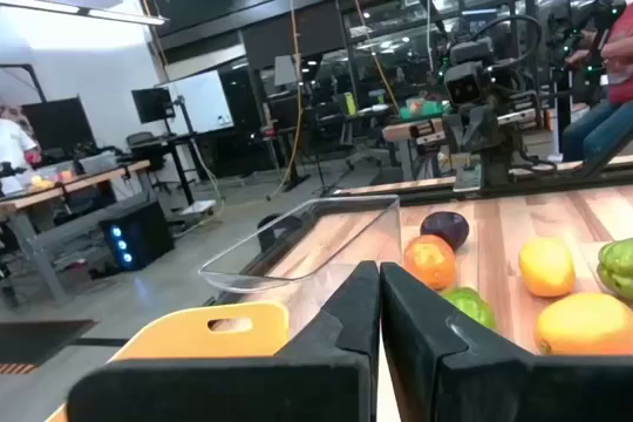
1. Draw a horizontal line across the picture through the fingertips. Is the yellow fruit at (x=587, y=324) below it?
Yes.
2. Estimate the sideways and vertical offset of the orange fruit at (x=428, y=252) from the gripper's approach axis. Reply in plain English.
To line the gripper up with the orange fruit at (x=428, y=252) in its own frame, it should move 8.9 cm right and 13.6 cm down.
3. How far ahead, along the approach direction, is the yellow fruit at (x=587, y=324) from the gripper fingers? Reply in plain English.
13.8 cm ahead.
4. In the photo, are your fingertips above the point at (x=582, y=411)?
Yes.
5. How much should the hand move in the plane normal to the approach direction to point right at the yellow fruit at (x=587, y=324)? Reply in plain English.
The gripper should go 17.1 cm right and 11.6 cm down.
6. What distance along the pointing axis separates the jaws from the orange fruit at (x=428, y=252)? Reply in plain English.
Around 30.3 cm forward.
